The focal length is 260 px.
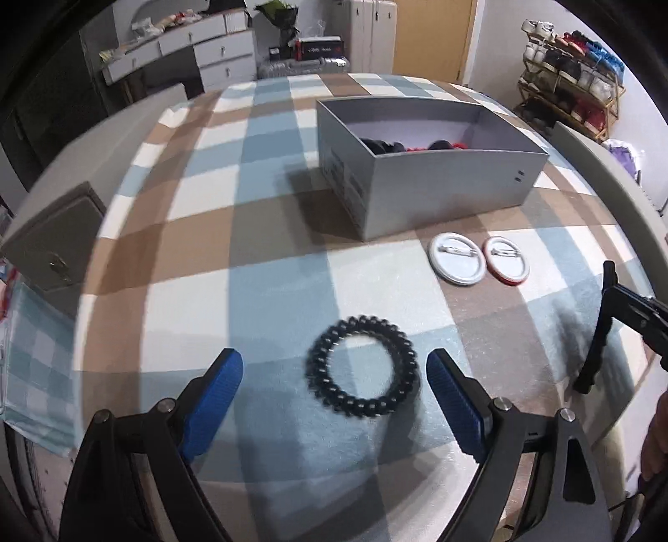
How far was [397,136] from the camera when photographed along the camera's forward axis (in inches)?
8.00

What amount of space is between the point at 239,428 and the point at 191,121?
0.418 m

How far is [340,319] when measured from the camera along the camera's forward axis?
0.452 feet

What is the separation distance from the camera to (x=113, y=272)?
0.153 meters

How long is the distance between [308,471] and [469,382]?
8.2cm

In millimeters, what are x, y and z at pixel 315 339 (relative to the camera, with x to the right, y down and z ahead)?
(-10, 28, 132)

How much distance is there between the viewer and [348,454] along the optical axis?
4.00 inches

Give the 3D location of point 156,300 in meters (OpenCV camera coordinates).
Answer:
(-0.118, 0.011, 0.141)

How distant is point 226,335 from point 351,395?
74 mm

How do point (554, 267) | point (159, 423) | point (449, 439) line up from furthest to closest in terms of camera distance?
point (554, 267), point (449, 439), point (159, 423)

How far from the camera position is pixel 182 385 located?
11.5 centimetres

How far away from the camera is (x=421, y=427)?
0.107m

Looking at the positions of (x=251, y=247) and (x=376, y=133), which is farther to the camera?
(x=376, y=133)

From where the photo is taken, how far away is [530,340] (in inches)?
5.05

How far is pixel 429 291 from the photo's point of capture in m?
0.147

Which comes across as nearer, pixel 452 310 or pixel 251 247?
pixel 452 310

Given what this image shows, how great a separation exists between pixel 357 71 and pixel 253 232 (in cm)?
157.0

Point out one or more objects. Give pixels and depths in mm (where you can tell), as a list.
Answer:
- grey box (439, 192): 145 mm
- coil hair tie (362, 372)
